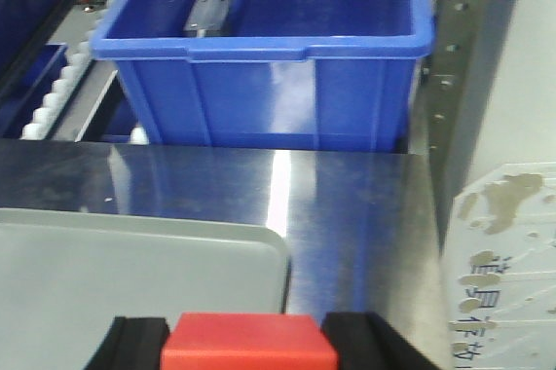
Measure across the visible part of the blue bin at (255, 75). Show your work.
Real span ≈ 31.5 cm
Endpoints: (120, 75), (412, 75)
Apparent span = 412 - 120 = 292 px
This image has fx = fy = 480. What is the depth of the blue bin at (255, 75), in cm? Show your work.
Depth = focal length · real span / apparent span = 480 · 31.5 / 292 = 51.8 cm
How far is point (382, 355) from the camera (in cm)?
9.9
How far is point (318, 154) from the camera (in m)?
0.57
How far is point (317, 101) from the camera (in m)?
0.54
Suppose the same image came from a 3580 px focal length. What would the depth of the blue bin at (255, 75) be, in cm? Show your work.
Depth = focal length · real span / apparent span = 3580 · 31.5 / 292 = 386.2 cm
